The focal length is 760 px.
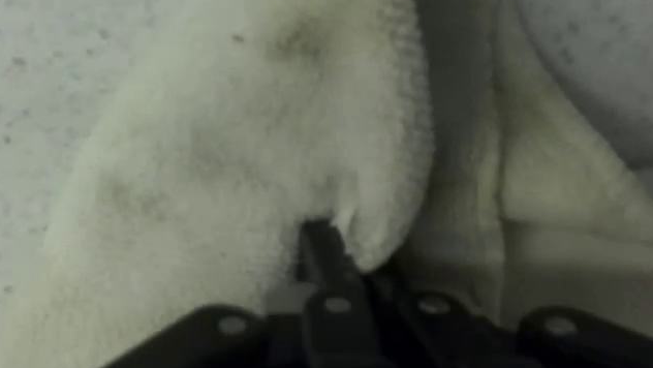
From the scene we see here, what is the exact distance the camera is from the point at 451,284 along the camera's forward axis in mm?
164

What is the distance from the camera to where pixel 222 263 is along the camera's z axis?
0.532ft

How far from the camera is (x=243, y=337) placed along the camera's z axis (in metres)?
0.12

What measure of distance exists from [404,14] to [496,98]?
32 millimetres

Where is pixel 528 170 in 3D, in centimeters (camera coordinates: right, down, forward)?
(4.0, -0.3, 16.4)

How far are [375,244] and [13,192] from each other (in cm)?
8.9

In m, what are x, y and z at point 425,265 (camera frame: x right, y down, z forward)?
(0.020, 0.017, 0.163)

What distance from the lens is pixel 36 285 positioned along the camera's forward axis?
0.579 ft

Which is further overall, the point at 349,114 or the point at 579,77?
the point at 579,77

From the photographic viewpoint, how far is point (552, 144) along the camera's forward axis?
0.16 meters

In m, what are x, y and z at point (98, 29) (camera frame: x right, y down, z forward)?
(-0.050, -0.034, 0.161)

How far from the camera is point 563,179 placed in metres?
0.16

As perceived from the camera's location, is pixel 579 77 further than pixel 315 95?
Yes

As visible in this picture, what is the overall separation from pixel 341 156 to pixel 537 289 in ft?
0.17

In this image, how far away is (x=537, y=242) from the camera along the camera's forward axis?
168mm

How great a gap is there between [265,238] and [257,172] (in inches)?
0.57

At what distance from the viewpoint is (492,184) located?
0.16 metres

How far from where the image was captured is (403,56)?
0.471 feet

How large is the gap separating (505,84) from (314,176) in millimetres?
43
